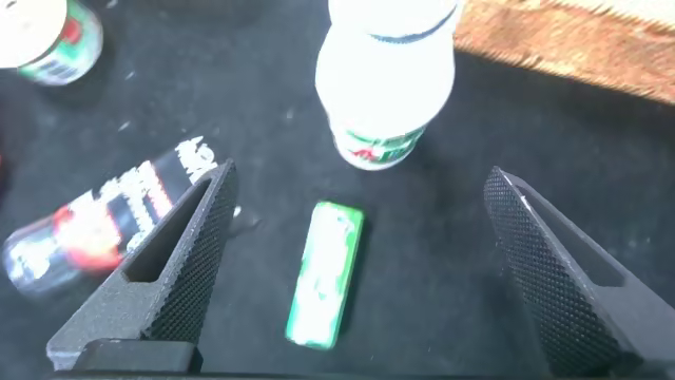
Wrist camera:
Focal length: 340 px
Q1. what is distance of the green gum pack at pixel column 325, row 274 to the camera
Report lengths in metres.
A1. 0.204 metres.

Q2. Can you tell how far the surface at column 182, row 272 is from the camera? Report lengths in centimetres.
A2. 9.1 centimetres.

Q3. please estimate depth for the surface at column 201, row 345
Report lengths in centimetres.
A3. 22.9 centimetres.

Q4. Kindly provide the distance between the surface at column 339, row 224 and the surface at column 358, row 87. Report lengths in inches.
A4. 4.3 inches.

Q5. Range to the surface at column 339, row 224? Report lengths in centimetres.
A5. 20.5 centimetres.

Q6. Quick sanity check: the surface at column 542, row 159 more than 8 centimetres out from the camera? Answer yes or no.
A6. Yes.

